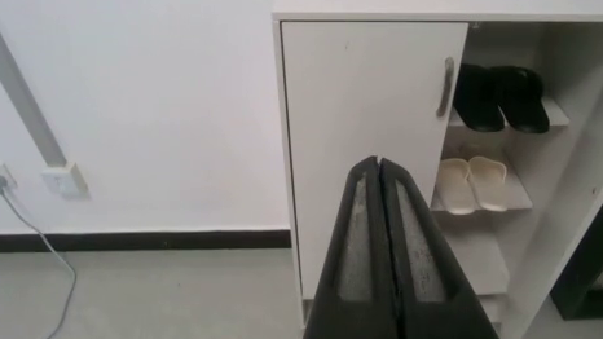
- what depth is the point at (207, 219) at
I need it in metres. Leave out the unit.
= 1.327
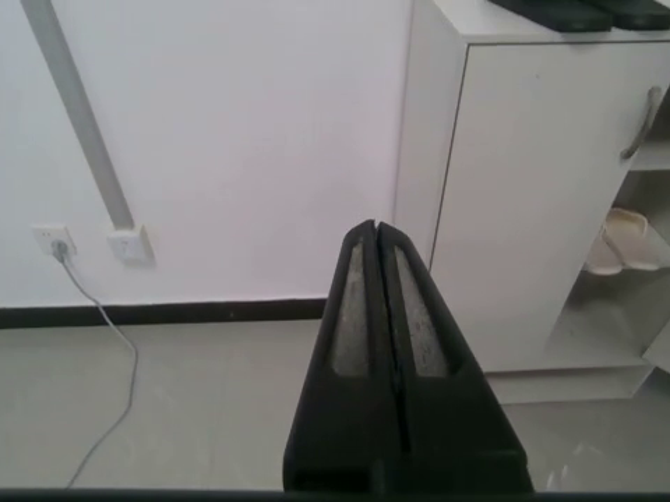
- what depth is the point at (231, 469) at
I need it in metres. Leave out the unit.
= 1.022
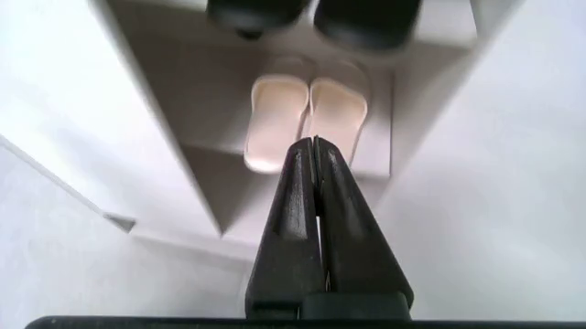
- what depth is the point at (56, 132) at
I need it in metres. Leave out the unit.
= 0.379
